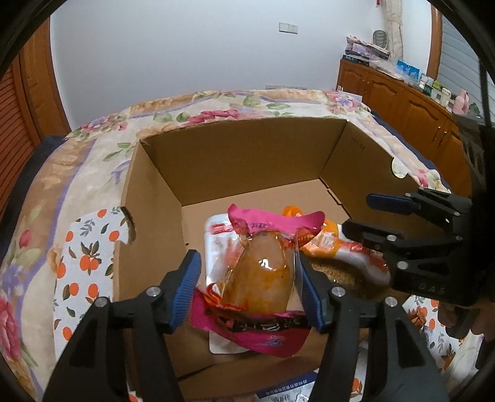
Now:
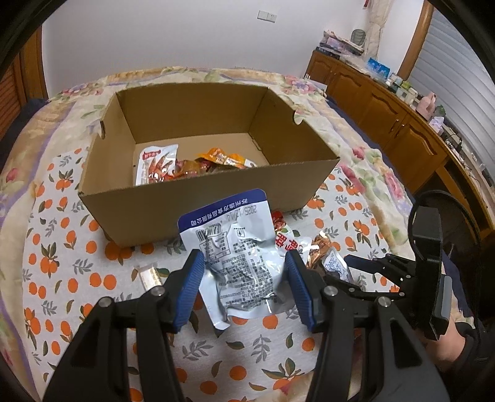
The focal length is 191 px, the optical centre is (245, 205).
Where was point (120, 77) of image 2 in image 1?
[145, 107]
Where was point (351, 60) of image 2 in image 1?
[381, 65]
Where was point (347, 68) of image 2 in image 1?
[379, 75]
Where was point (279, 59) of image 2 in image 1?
[309, 73]
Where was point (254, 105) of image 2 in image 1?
[329, 144]
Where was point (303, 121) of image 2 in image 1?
[408, 175]
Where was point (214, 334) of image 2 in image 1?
out of view
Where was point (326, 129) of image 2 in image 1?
hidden
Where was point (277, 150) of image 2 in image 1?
[366, 207]
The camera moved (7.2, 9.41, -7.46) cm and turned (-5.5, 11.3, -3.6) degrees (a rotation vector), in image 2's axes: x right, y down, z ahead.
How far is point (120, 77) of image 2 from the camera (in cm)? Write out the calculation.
In image 1: (145, 107)
Lens distortion: too large to triangulate
Depth ~ 56.7 cm
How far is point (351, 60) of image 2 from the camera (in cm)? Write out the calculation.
In image 1: (381, 65)
Lens distortion: too large to triangulate
Depth ~ 107.7 cm
